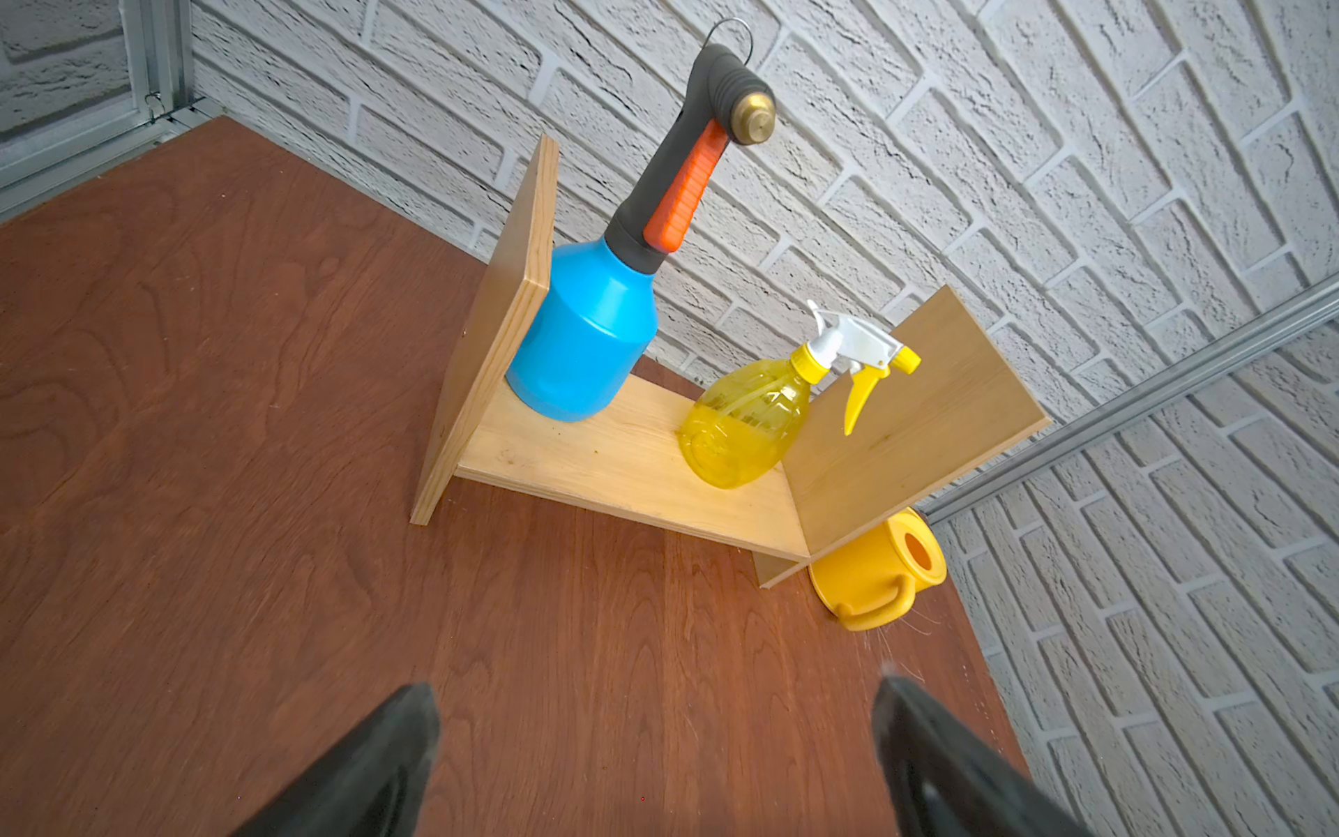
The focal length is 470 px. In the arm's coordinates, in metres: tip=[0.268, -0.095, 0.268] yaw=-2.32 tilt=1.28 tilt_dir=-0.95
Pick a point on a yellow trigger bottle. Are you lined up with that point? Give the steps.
Yellow trigger bottle: pixel (745, 428)
Going straight down, the gripper lands at: (390, 826)
Offset right in the picture ≈ 0.164 m
Offset up in the picture ≈ 0.245 m
Picture right, in the arm's axes = (cos(yaw), sin(yaw)) = (cos(-2.32), sin(-2.32)) = (-0.681, -0.732)
Picture up, in the arm's axes = (-sin(yaw), cos(yaw)) = (0.732, -0.681)
Move = offset right · picture right + offset up · picture up = 0.164 · (-0.681, -0.732) + 0.245 · (0.732, -0.681) = (0.068, -0.287) m
New position = tip + move = (0.268, -0.095) + (0.068, -0.287) = (0.336, -0.382) m
Length of the move = √(0.068² + (-0.287)²) = 0.295 m
Lined up (within 0.02 m)? 0.295 ≥ 0.02, so no
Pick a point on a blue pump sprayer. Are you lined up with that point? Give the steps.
Blue pump sprayer: pixel (586, 339)
Going straight down, the gripper lands at: (390, 826)
Offset right in the picture ≈ 0.008 m
Offset up in the picture ≈ 0.227 m
Picture right, in the arm's axes = (cos(yaw), sin(yaw)) = (cos(-2.32), sin(-2.32)) = (-0.681, -0.732)
Picture up, in the arm's axes = (-sin(yaw), cos(yaw)) = (0.732, -0.681)
Move = offset right · picture right + offset up · picture up = 0.008 · (-0.681, -0.732) + 0.227 · (0.732, -0.681) = (0.161, -0.160) m
New position = tip + move = (0.268, -0.095) + (0.161, -0.160) = (0.429, -0.255) m
Length of the move = √(0.161² + (-0.160)²) = 0.227 m
Lined up (within 0.02 m)? 0.227 ≥ 0.02, so no
